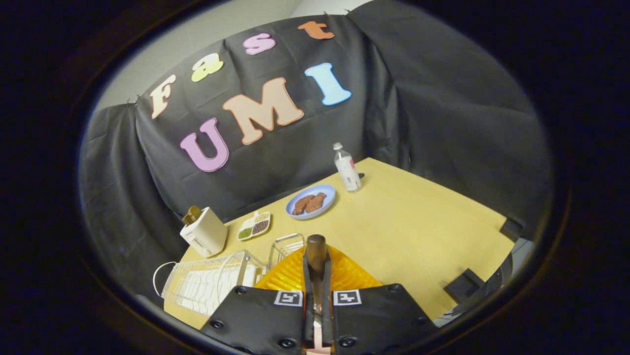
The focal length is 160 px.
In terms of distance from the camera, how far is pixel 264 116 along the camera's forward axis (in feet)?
2.38

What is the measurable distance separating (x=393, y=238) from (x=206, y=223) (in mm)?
663

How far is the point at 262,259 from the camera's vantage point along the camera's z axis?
41.9cm

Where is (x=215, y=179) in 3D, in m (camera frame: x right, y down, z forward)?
(-0.586, -0.031, 0.791)

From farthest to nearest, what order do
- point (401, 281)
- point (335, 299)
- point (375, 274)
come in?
point (375, 274), point (401, 281), point (335, 299)

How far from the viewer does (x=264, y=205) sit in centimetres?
88.8

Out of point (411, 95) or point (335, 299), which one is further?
point (411, 95)

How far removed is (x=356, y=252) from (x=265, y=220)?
0.41 meters

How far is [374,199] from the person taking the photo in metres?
0.47

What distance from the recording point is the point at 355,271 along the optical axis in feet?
0.32

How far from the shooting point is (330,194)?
23.52 inches

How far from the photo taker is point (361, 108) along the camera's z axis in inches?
29.63

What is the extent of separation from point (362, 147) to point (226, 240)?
878 mm

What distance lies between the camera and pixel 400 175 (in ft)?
1.73

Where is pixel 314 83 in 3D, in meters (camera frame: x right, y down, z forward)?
(-0.016, -0.608, 0.697)

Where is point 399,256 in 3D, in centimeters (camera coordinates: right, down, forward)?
(16.5, 16.6, 26.4)

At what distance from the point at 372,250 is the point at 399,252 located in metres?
0.06

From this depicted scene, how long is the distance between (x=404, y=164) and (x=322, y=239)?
0.97 metres

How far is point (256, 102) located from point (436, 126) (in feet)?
3.12

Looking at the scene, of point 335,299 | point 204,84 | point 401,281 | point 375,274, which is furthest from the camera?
point 204,84

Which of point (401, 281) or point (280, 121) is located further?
point (280, 121)

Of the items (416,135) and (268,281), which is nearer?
(268,281)

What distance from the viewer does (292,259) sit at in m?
0.12
